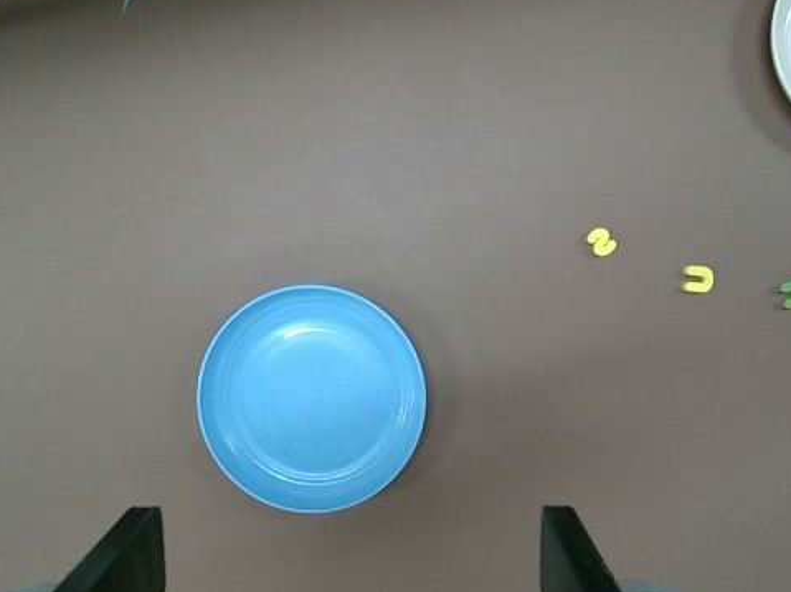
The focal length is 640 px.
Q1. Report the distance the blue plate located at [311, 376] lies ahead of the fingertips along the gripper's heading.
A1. The blue plate located at [311, 376]: 39.9 centimetres.

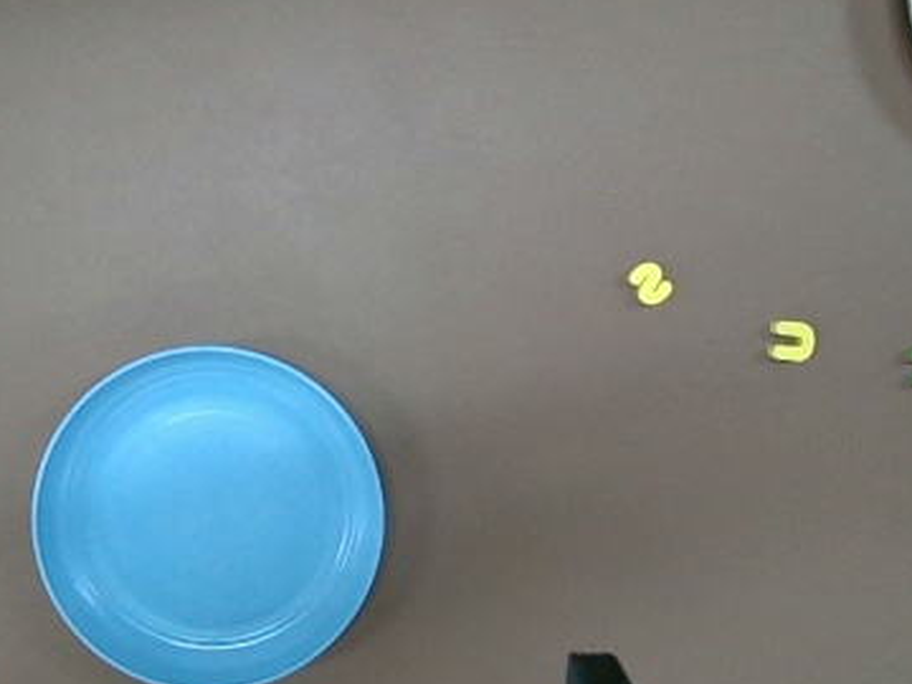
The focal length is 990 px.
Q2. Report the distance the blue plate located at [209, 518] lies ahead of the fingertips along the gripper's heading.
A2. The blue plate located at [209, 518]: 39.7 centimetres.

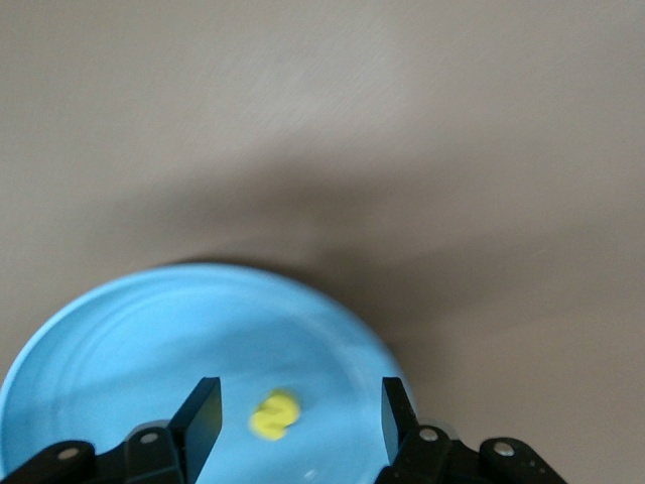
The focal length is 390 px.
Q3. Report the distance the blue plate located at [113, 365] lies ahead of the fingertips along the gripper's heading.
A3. The blue plate located at [113, 365]: 2.6 centimetres.

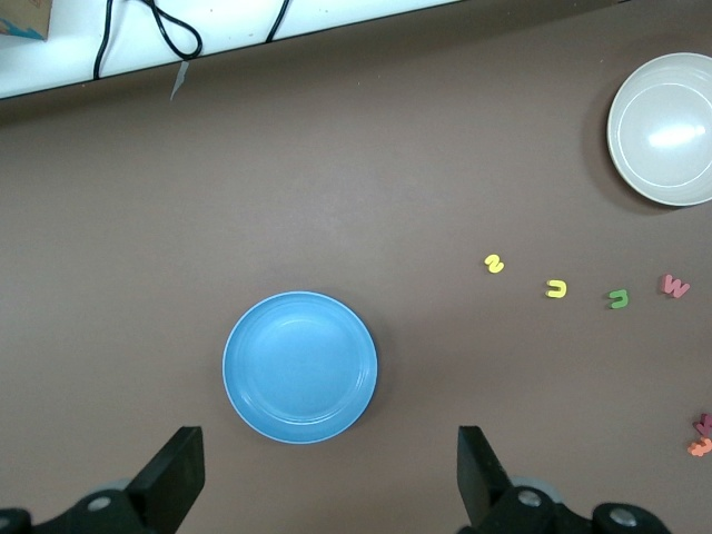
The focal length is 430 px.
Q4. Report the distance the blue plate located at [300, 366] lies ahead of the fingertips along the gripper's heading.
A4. The blue plate located at [300, 366]: 39.6 centimetres.

